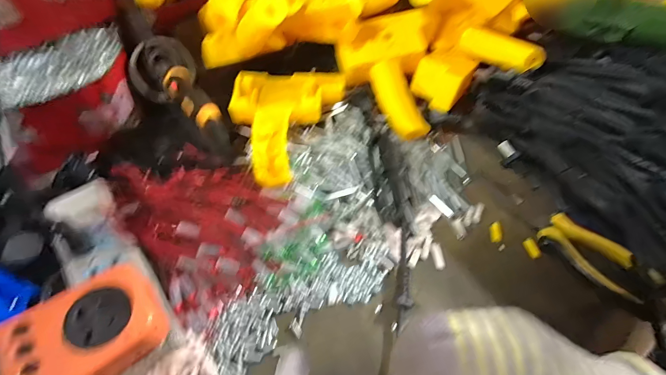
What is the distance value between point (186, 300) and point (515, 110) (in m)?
0.379

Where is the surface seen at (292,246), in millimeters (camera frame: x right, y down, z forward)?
(-38, 55, 299)

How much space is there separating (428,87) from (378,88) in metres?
0.060

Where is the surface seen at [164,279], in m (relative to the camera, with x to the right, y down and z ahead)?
(-0.141, 0.077, 0.272)

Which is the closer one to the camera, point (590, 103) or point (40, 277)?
point (40, 277)

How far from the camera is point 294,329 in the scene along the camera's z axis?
278 millimetres

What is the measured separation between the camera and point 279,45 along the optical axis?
43.3 cm

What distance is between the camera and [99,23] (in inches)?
15.33

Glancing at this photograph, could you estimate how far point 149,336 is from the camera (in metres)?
0.214

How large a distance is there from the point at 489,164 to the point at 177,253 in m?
0.345

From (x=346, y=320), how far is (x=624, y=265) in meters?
0.257

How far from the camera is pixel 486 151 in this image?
1.308 feet

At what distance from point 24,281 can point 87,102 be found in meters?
0.176

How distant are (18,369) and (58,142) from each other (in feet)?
0.764

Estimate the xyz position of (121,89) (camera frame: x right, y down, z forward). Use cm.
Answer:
(-22.9, -10.5, 35.3)

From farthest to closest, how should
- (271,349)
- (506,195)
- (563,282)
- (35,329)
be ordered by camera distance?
(506,195)
(563,282)
(271,349)
(35,329)

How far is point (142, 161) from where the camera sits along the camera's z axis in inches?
14.72

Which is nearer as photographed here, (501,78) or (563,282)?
(563,282)

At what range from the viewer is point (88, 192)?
0.309 m

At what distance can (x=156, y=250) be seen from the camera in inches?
11.09

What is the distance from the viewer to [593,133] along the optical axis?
331mm

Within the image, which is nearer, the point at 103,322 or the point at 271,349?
the point at 103,322

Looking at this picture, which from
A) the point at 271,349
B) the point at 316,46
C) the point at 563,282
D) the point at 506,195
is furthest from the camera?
the point at 316,46
